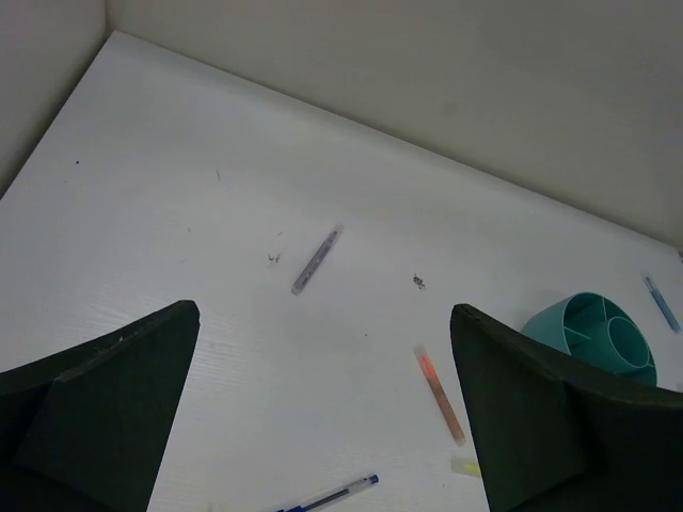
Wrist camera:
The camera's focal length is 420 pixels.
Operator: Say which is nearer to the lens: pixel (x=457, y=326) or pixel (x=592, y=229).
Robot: pixel (x=457, y=326)
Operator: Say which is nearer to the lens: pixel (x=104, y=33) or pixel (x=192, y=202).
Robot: pixel (x=192, y=202)
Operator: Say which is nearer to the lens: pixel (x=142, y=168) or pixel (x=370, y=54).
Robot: pixel (x=142, y=168)
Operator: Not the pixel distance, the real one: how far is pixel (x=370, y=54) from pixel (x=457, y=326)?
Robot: approx. 20.8 in
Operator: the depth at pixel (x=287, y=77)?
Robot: approx. 24.2 in
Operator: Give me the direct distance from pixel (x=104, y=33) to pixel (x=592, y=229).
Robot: approx. 34.1 in
